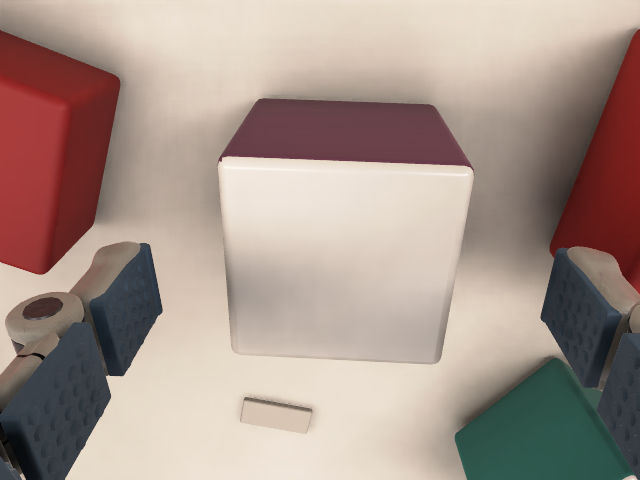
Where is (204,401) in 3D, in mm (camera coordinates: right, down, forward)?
(-54, 75, 236)

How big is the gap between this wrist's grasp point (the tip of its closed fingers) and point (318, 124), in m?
0.043

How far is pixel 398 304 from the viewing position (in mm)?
133

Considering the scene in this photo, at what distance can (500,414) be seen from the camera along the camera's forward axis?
8.48 inches

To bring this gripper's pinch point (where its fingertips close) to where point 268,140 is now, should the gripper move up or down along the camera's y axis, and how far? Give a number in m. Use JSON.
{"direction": "up", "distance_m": 0.035}

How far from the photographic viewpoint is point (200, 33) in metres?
0.160

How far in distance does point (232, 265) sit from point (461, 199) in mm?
58

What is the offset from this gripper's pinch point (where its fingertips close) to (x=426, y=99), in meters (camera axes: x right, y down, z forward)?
(0.027, -0.056, 0.027)

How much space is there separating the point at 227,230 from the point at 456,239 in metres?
0.056

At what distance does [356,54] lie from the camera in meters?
0.160

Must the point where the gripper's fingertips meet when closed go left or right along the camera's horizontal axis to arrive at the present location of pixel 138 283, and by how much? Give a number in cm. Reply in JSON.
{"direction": "left", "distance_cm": 5.4}

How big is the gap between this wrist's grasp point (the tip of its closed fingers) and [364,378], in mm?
100

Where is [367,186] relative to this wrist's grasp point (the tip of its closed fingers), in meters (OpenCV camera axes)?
(0.003, -0.023, -0.022)

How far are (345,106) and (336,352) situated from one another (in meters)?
0.075

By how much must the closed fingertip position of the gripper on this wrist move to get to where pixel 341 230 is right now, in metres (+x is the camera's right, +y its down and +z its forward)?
(-0.003, -0.013, -0.016)

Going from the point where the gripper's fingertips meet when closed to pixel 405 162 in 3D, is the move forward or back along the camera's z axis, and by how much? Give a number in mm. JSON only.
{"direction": "back", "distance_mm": 23}

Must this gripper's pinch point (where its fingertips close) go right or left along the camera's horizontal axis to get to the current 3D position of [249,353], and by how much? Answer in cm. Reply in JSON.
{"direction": "left", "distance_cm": 2.8}

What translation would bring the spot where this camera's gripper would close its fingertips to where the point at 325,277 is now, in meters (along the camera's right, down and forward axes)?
(-0.007, -0.001, -0.010)

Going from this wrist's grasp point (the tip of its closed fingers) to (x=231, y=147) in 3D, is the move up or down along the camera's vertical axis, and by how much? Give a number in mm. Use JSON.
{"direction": "up", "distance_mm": 33}

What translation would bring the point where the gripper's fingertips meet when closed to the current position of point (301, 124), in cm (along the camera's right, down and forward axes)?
(-1.3, -4.2, 0.0)
